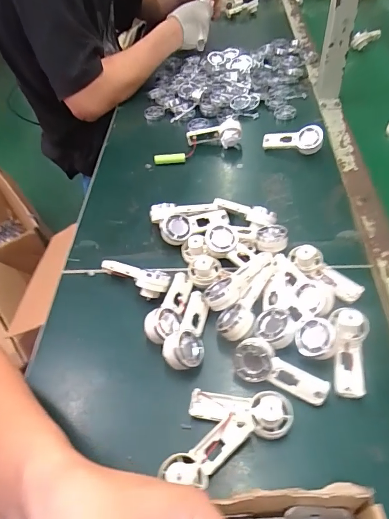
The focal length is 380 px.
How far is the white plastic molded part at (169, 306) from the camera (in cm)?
44.3
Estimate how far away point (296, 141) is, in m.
0.622
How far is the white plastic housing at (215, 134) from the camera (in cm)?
65.6
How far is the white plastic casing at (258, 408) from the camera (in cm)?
35.6
